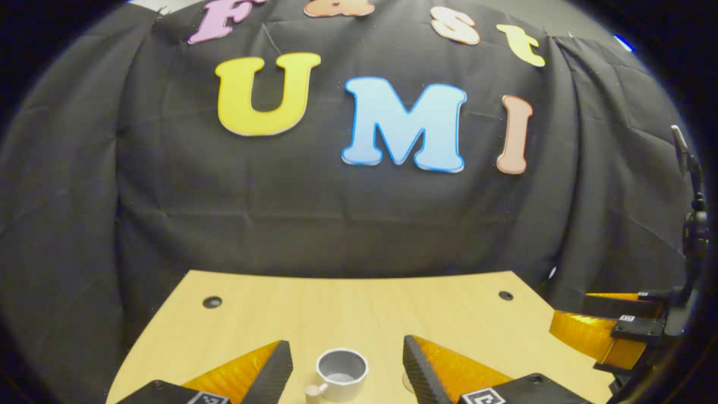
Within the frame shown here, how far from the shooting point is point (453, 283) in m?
0.76

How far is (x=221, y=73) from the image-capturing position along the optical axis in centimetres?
68.4

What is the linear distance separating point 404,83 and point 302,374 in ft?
3.36

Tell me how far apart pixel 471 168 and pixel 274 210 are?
75.1cm

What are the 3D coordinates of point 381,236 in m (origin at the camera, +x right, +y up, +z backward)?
(0.081, -0.139, -0.849)

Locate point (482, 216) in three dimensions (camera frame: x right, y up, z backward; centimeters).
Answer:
(50.3, -5.6, -88.8)

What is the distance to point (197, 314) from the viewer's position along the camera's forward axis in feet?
1.59

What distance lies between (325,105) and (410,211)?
1.689ft

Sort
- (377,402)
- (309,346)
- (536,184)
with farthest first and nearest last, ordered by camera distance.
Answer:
(536,184) > (309,346) > (377,402)

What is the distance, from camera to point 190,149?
2.353 feet

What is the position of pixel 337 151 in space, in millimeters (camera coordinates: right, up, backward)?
(-70, 193, -789)

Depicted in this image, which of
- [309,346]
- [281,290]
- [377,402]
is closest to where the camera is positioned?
[377,402]

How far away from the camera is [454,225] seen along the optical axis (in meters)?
0.88

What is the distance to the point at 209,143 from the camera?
0.73m

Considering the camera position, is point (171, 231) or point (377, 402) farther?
point (171, 231)

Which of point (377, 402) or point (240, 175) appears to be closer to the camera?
point (377, 402)

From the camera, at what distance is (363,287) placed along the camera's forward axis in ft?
2.37

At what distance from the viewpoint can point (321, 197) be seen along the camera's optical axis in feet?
2.65

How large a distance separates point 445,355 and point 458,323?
566mm

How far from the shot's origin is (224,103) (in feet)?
2.33

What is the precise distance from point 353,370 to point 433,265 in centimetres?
62.7

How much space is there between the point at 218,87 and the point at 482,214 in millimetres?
1163
